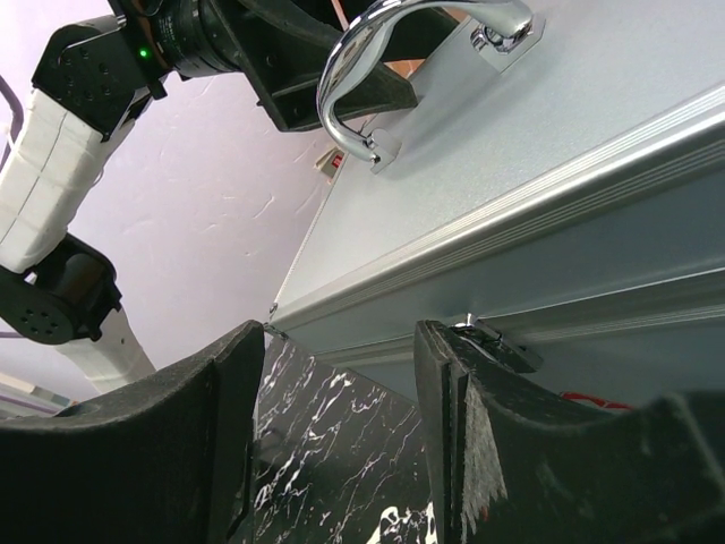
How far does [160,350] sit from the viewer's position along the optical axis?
89.0 centimetres

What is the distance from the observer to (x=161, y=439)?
7.0cm

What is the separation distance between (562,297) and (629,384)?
49 millimetres

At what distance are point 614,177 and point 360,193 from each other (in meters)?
0.14

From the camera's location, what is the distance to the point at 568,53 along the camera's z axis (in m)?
0.11

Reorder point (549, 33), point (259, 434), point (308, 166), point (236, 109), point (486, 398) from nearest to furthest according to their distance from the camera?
1. point (486, 398)
2. point (549, 33)
3. point (259, 434)
4. point (236, 109)
5. point (308, 166)

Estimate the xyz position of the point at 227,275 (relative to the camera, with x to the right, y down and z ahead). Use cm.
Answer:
(-26.3, -0.1, 86.0)

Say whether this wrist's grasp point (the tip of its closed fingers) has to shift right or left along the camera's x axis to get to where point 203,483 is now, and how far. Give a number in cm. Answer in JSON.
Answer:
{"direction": "left", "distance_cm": 2.4}

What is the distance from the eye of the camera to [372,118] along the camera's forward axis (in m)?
0.26

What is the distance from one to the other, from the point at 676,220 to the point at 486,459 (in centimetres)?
5.4

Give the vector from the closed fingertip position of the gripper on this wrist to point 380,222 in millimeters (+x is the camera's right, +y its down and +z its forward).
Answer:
(14, -37, 18)

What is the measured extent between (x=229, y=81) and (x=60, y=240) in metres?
0.46

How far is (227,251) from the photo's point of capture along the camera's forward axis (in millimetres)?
844

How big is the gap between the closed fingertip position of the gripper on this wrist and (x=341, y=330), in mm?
44

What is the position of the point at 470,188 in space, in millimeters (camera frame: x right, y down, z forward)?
(29, -23, 119)

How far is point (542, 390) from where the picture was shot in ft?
0.28

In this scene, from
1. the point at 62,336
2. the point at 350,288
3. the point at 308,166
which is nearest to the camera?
the point at 350,288

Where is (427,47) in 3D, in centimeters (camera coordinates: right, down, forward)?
(3.5, -12.6, 24.3)

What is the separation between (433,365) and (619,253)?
0.163 feet

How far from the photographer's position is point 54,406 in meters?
0.88

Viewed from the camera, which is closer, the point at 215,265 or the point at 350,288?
the point at 350,288

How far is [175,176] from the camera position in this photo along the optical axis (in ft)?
2.57

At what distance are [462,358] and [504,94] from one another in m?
0.08

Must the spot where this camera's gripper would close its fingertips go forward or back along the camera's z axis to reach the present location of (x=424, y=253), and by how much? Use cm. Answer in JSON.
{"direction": "back", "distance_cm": 2.8}

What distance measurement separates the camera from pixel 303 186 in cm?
82.7
